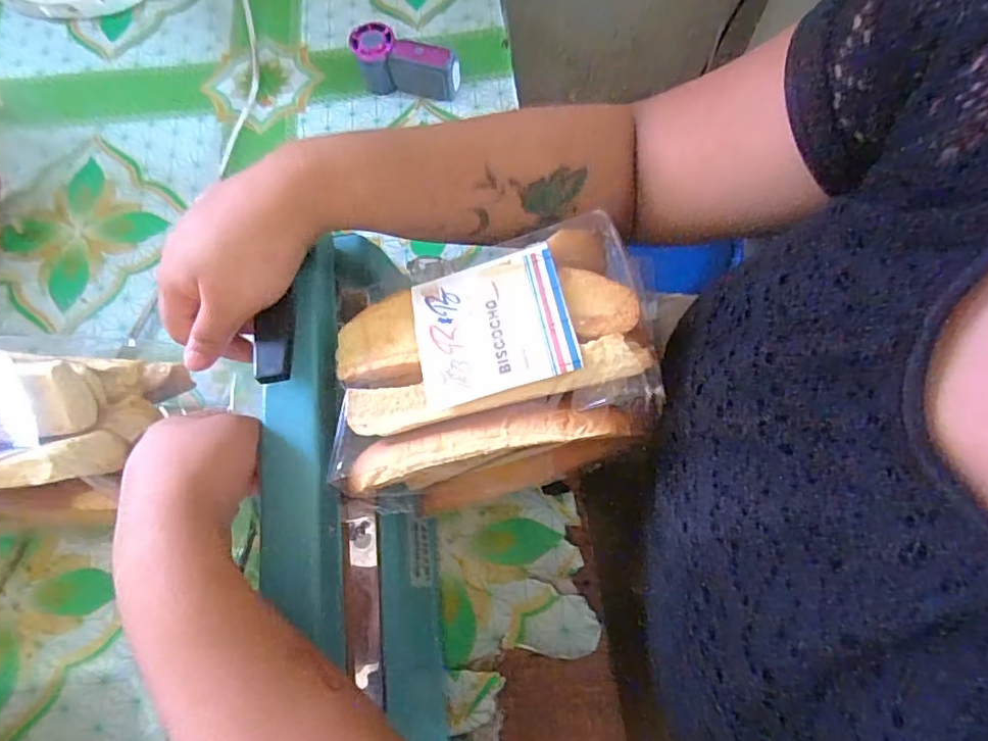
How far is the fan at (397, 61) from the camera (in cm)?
51.1
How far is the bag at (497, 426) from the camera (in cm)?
28.1
